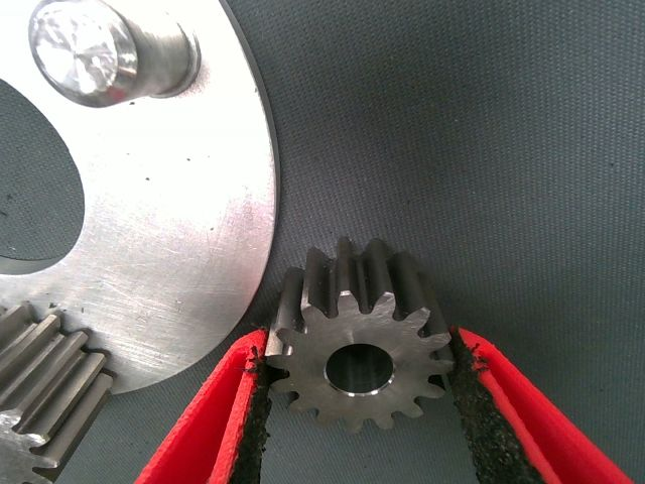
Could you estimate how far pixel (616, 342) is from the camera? 11.2 centimetres
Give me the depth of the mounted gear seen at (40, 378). 9.0 centimetres
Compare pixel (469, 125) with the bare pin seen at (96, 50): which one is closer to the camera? the bare pin seen at (96, 50)
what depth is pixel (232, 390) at 7.8 centimetres
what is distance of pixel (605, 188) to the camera 9.1 centimetres
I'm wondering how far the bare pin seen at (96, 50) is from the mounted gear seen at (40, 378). 7.7 centimetres
